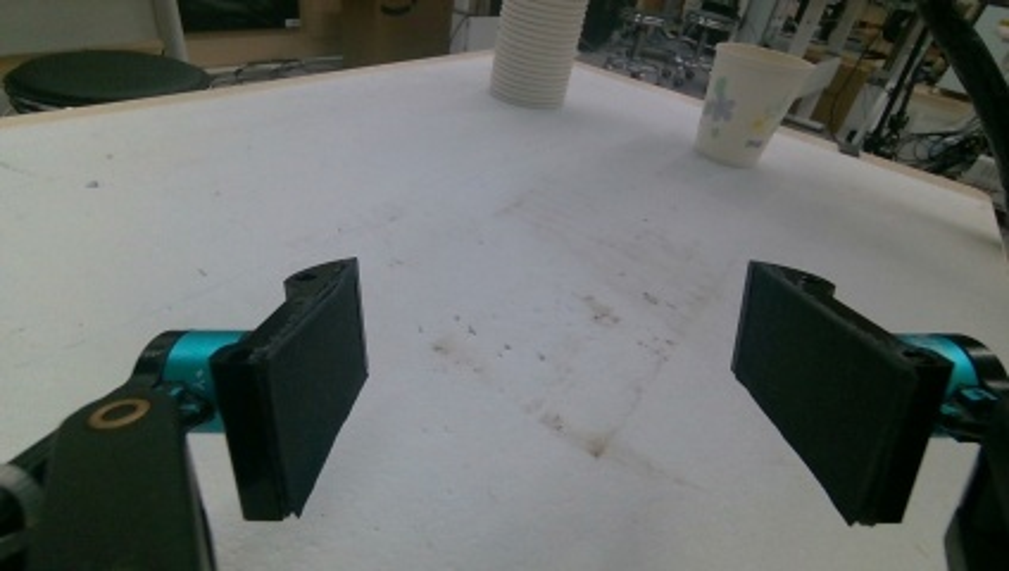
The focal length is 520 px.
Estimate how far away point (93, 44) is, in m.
1.515
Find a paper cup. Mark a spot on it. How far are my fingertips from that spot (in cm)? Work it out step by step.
Where the fingertips would meet: at (548, 319), depth ≈ 11.4 cm
Paper cup: at (757, 77), depth ≈ 37.3 cm
Ahead = object depth - fingertip depth = 37.3 - 11.4 = 25.9 cm
Right of the fingertips ≈ 17.4 cm
Down from the fingertips ≈ -15.9 cm
Distance = sqrt(ahead^2 + right^2 + down^2) = sqrt(25.9^2 + 17.4^2 + (-15.9)^2) = 35.0 cm
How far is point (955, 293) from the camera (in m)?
0.304
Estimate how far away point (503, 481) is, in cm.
15.8
